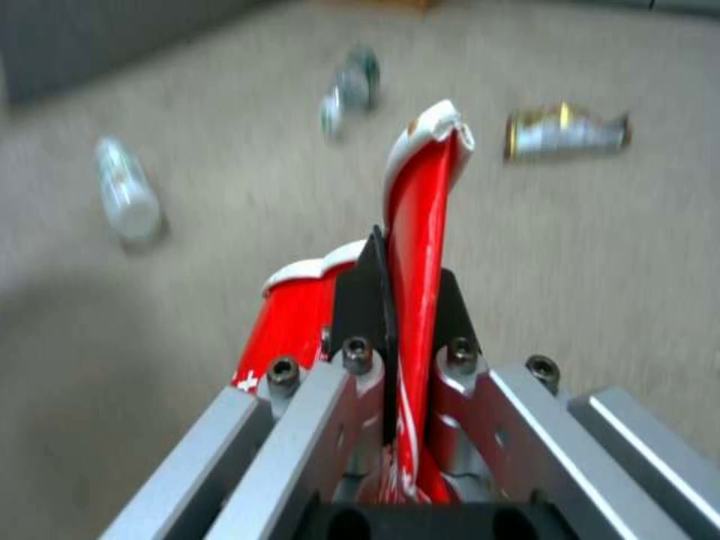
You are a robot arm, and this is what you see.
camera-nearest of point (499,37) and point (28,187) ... point (28,187)
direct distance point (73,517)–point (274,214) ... 25.4 cm
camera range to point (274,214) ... 40.4 cm
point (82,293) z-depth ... 34.0 cm
